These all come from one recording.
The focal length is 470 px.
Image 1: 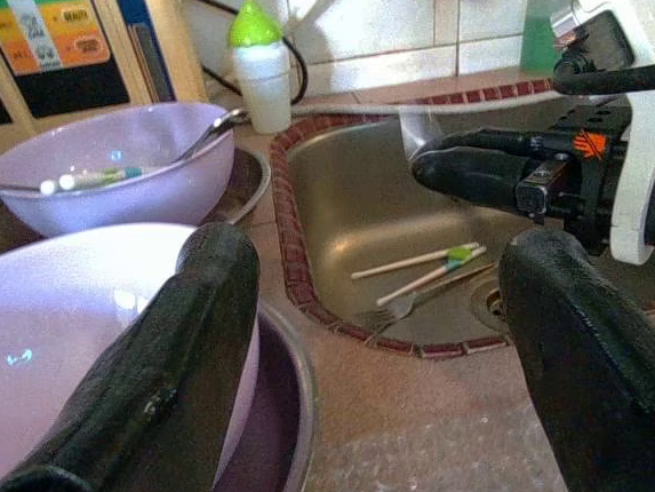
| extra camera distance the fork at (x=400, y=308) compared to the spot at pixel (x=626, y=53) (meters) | 0.30 |
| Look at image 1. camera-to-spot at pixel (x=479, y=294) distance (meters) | 0.46 |
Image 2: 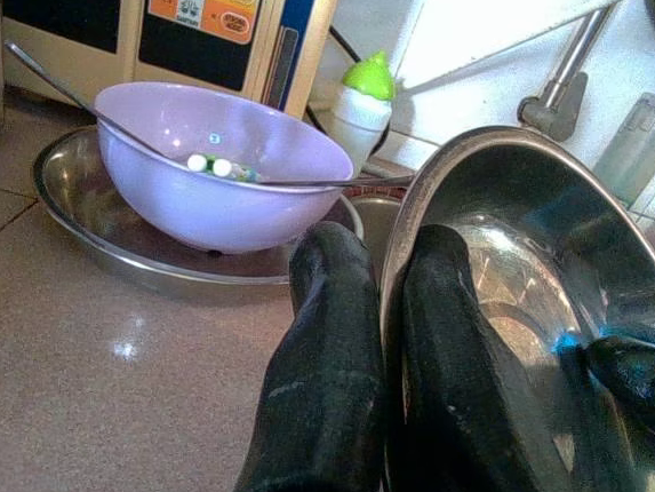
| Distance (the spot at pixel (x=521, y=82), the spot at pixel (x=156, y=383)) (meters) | 0.48 |
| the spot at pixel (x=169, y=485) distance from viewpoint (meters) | 0.16 |
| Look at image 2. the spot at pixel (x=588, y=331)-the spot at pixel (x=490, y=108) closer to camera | spot at pixel (x=588, y=331) |
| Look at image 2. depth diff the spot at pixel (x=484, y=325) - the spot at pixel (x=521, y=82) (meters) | -0.43 |
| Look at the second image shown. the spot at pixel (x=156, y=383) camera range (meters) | 0.19 |
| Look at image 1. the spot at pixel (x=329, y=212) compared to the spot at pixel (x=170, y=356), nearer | spot at pixel (x=170, y=356) |
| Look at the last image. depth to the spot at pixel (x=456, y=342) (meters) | 0.06 |
